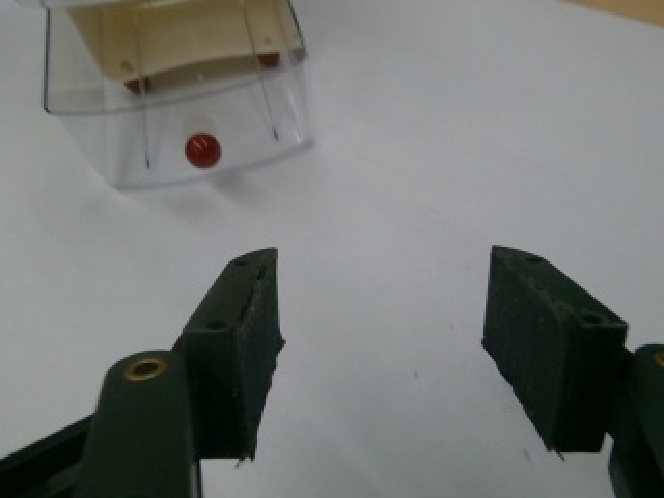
Estimate how far point [372, 220] lies from the red knob near [202, 150] in the physical scene. (in cm) Just the number.

9

Less than 50 cm between the lens and the red knob near [202, 150]?

Yes

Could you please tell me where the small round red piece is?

It is on the front of the clear plastic container.

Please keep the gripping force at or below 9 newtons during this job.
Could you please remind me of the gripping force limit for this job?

9 newtons

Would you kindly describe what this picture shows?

Two dark gripper fingers are open above a white surface, with a clear plastic container that has a round red knob near the top left.

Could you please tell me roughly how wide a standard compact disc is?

A standard compact disc is about 12 centimetres across.

What is the Euclidean distance between point [488, 418] and point [499, 28]? (in cm) Just the number.

30

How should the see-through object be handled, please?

Handle it gently and without squeezing hard, since clear plastic can crack or scratch.

Is the camera closer to point [579, 167] than to point [407, 405]?

No

